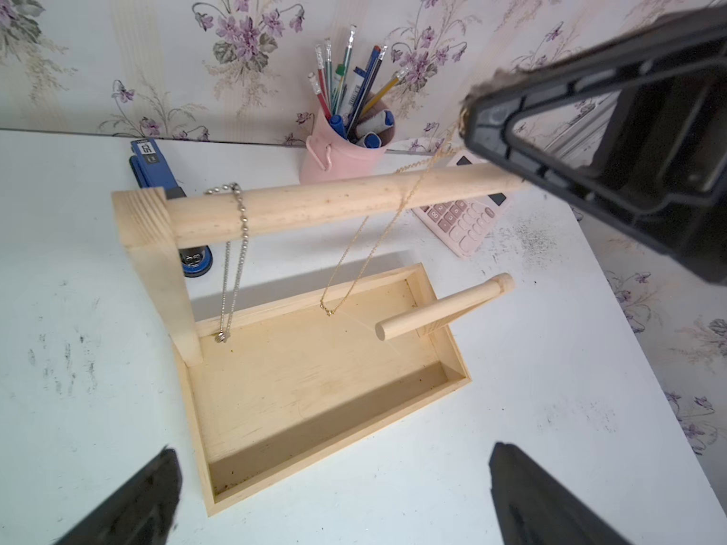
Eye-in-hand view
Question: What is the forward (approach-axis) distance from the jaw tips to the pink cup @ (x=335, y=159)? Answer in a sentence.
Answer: Counting only the direction the gripper points, the pink cup @ (x=335, y=159) is ahead of the jaw tips by 0.325 meters.

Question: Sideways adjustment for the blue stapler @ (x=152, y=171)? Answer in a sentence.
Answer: Taken left-right from the claw, the blue stapler @ (x=152, y=171) is located 0.197 meters to the left.

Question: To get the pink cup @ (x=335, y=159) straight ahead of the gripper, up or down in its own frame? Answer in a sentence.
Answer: In the end effector's frame, pointing straight at the pink cup @ (x=335, y=159) requires the gripper to move up.

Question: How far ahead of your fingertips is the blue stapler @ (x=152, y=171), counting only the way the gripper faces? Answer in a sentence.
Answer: The forward distance from the fingertips along the gripper's pointing direction to the blue stapler @ (x=152, y=171) is 0.284 meters.

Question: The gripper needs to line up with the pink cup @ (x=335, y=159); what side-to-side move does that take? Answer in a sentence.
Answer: Centering the tool tip on the pink cup @ (x=335, y=159) calls for a sideways translation of 0.006 meters to the left.

